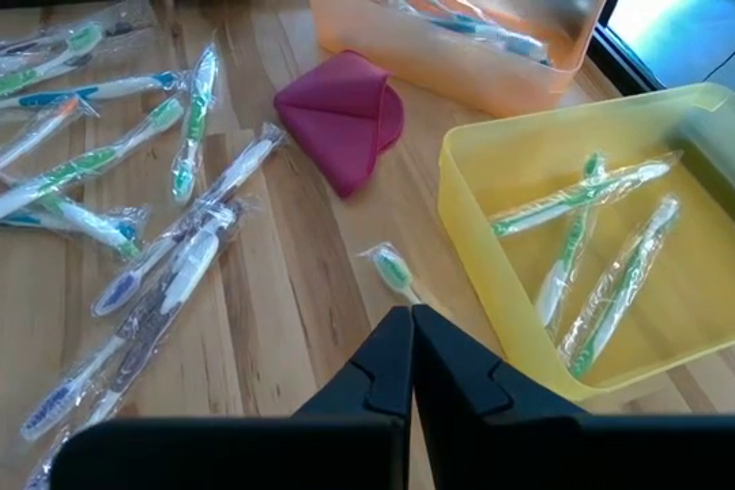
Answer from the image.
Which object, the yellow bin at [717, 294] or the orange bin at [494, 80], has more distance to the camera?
The orange bin

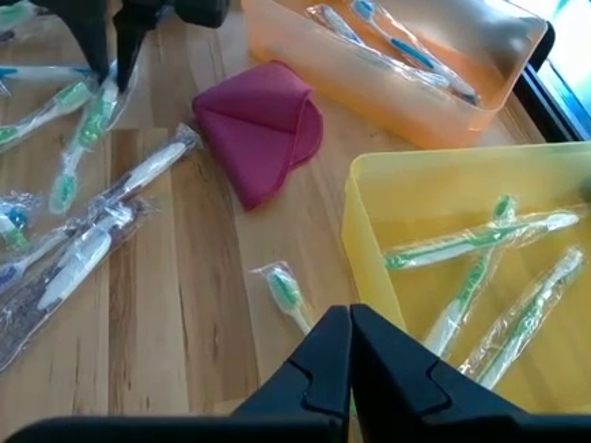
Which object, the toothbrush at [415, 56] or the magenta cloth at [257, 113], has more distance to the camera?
The toothbrush

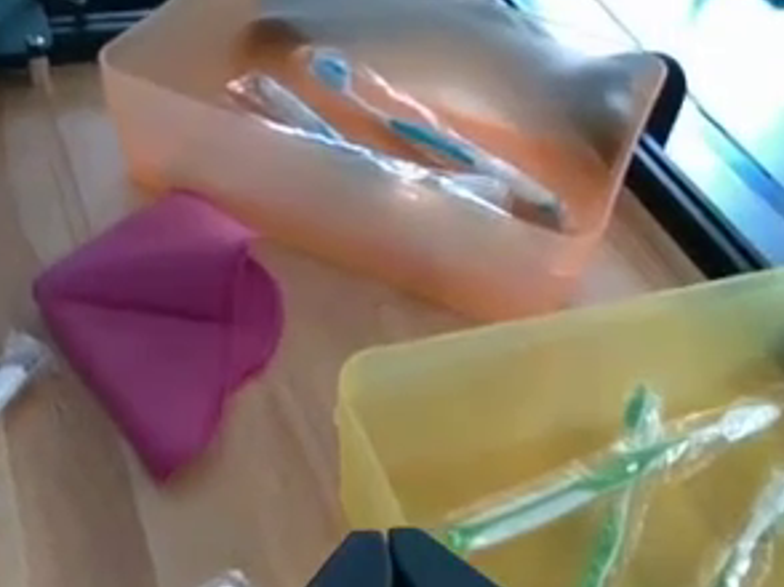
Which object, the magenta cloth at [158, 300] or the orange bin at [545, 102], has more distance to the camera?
The orange bin

